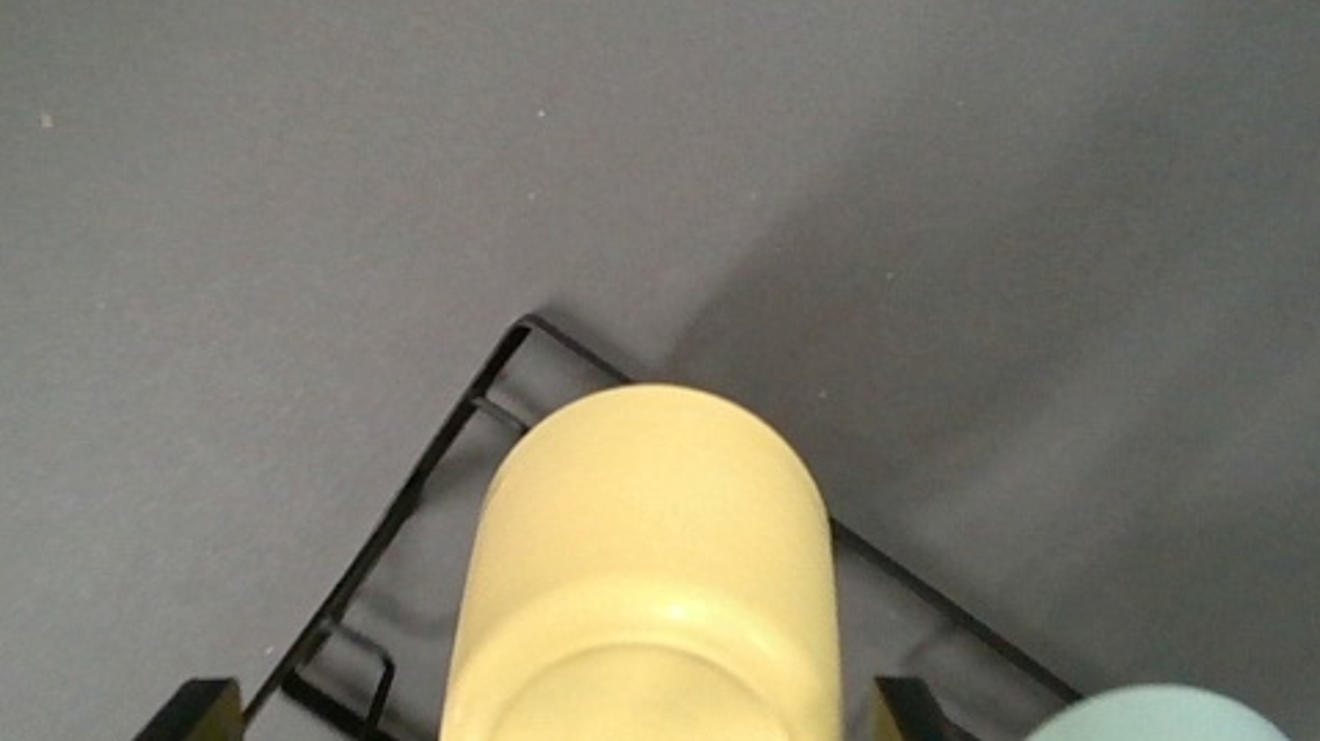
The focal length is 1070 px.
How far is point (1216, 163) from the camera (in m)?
0.277
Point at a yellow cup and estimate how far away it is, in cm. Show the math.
Pixel: (643, 695)
Edge pixels: (453, 668), (839, 668)
Apparent span = 839 − 453 = 386 px
Real span ≈ 5.5 cm
Distance from the camera = focal length × real span / apparent span = 1070 × 5.5 / 386 = 15.2 cm
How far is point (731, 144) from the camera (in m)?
0.282
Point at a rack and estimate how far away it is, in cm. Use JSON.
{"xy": [362, 668], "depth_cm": 31.1}
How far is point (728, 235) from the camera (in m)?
0.286
